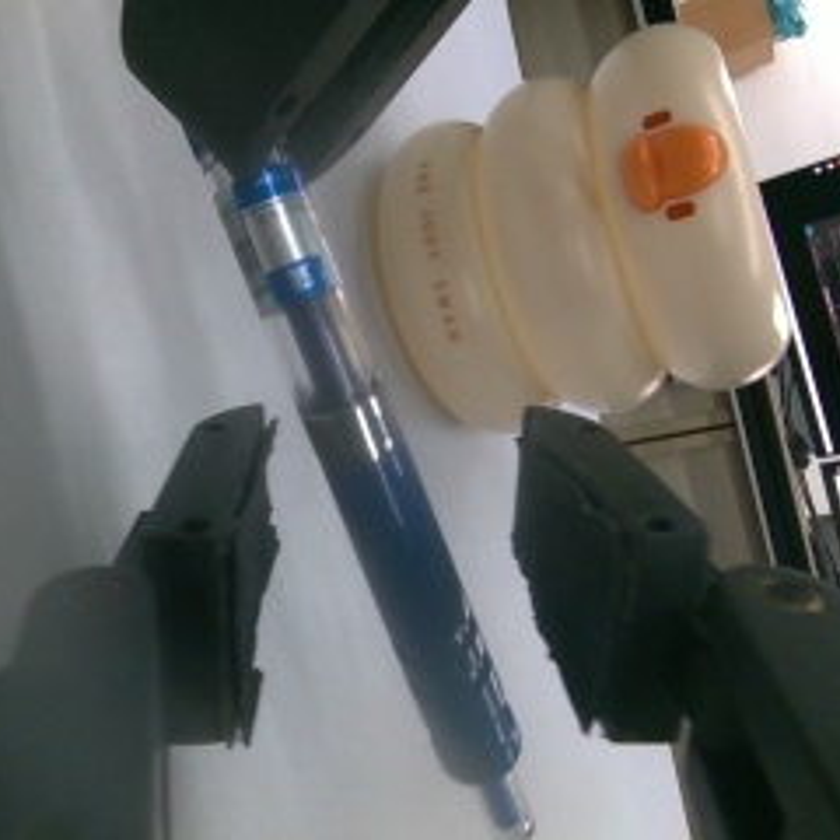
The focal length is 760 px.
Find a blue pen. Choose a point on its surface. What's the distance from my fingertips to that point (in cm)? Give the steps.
Where the fingertips would meet: pixel (387, 463), depth ≈ 11.2 cm
Blue pen: pixel (264, 208), depth ≈ 9.0 cm
Ahead = object depth − fingertip depth = 9.0 − 11.2 = -2.2 cm
Right of the fingertips ≈ -1.6 cm
Down from the fingertips ≈ -3.1 cm
Distance = √(ahead² + right² + down²) = √((-2.2)² + (-1.6)² + (-3.1)²) = 4.1 cm
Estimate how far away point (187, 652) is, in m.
0.071
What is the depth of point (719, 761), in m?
0.063
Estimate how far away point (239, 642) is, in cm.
7.2
